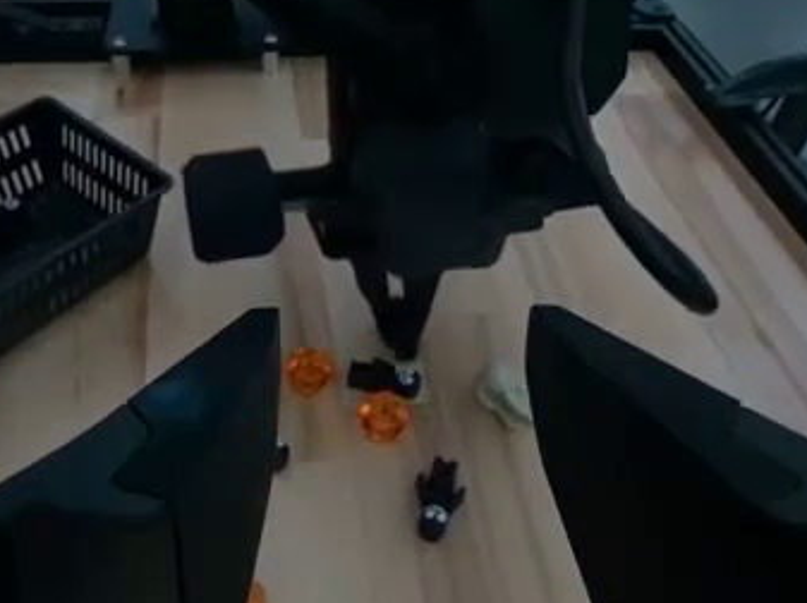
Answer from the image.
<question>In the direction the gripper is pointing, how far off is the orange Halloween decoration at column 384, row 415?
1: 211 millimetres 2: 138 millimetres</question>
<answer>1</answer>
